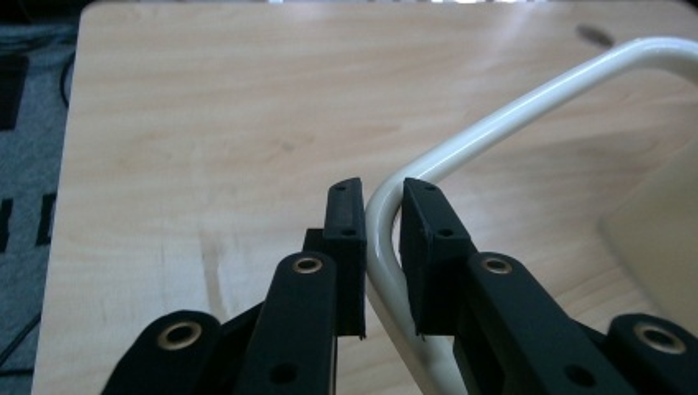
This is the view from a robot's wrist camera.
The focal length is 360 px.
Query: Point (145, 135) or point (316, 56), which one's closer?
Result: Point (145, 135), by the look of it.
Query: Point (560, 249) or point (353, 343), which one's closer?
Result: Point (353, 343), by the look of it.
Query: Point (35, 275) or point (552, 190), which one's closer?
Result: Point (552, 190), by the look of it.
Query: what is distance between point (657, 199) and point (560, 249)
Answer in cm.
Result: Best guess: 6.3cm.
